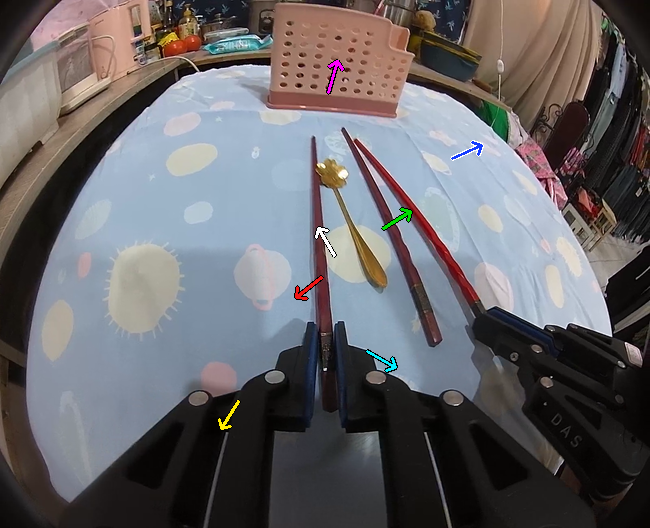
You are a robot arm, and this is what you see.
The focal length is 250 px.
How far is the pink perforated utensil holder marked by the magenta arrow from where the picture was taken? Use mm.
229mm
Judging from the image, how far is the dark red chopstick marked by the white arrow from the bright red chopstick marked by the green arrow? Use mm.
80mm
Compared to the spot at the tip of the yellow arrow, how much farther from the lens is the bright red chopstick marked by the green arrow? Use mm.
130mm
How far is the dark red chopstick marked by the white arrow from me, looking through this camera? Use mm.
170mm
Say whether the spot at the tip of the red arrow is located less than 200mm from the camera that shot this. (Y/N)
Y
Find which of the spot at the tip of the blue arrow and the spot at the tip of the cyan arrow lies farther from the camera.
the spot at the tip of the blue arrow
